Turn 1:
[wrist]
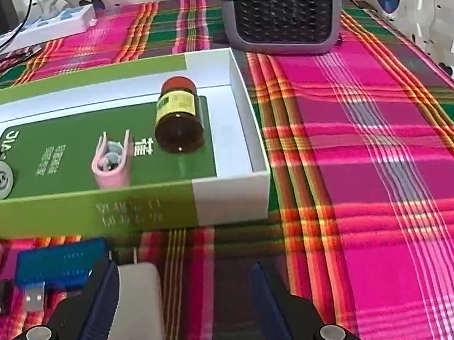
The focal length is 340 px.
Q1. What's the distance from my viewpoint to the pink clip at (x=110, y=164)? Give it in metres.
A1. 0.211

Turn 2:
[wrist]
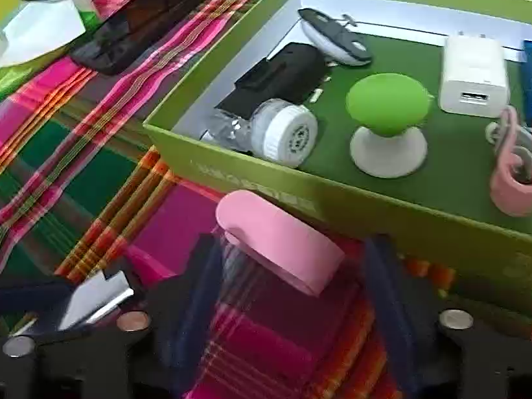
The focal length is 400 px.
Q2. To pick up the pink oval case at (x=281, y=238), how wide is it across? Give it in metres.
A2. 0.020

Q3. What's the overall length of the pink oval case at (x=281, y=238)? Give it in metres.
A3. 0.049

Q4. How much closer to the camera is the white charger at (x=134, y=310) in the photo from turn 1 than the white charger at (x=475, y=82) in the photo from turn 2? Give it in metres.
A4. 0.028

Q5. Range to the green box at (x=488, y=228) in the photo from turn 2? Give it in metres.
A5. 0.103

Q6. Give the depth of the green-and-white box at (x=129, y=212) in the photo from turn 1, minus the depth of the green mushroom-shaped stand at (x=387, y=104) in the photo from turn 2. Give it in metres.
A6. 0.024

